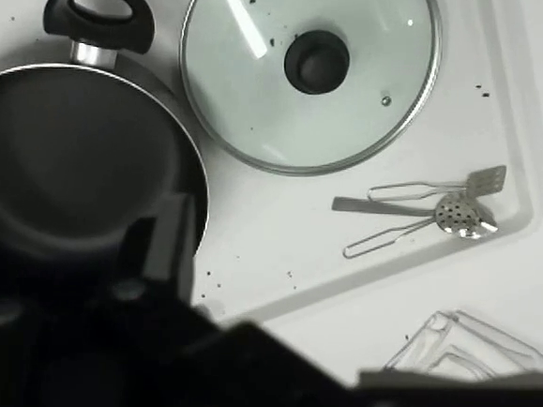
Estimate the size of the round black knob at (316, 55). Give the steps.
Physical span: about 5.9 cm
Opposite edges: (316, 30), (316, 94)
Span in pixels = 94 - 30 = 64 px
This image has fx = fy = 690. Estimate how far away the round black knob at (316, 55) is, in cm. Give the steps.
Distance from the camera = focal length * physical span / span in pixels = 690 * 5.9 / 64 = 63.6 cm
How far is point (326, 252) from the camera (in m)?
0.74
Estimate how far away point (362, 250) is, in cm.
74.6
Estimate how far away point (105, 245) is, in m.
0.70
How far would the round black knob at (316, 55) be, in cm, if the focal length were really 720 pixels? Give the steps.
Distance from the camera = focal length * physical span / span in pixels = 720 * 5.9 / 64 = 66.4 cm
